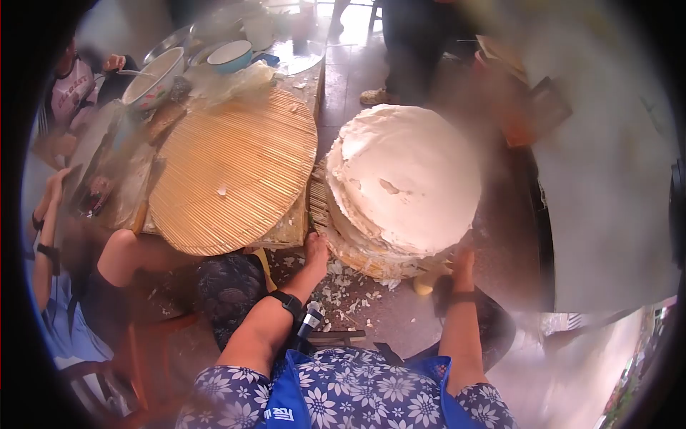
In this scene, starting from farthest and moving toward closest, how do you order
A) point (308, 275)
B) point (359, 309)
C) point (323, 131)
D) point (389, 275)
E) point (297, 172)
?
point (323, 131) > point (359, 309) > point (389, 275) > point (308, 275) > point (297, 172)

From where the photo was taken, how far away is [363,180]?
0.420 m

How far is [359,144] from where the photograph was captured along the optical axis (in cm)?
43.4

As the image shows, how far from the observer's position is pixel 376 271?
21.50 inches

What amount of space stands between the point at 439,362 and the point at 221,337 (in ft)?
1.256

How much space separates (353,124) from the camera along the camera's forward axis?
452mm

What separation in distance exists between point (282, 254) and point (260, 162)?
49.5 centimetres

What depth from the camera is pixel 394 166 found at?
0.444 meters

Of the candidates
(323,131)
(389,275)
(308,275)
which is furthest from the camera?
(323,131)

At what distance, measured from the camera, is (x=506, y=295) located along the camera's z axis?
81.9 cm

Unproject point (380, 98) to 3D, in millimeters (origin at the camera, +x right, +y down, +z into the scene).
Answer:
(145, -611, 1046)

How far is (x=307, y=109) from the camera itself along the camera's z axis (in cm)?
44.3

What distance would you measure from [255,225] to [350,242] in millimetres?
257

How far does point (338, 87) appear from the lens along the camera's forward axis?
1.081 meters

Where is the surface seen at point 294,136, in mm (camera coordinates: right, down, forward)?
(-119, -156, 413)

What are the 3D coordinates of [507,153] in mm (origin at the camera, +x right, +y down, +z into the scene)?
(834, -327, 938)

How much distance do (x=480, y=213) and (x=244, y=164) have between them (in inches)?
39.81

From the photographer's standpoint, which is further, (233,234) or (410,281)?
(410,281)

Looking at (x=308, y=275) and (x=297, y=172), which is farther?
(x=308, y=275)

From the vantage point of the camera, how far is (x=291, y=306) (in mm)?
369

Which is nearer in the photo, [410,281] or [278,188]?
[278,188]

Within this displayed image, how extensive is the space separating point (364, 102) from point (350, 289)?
0.905m

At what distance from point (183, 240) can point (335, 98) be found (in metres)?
1.013
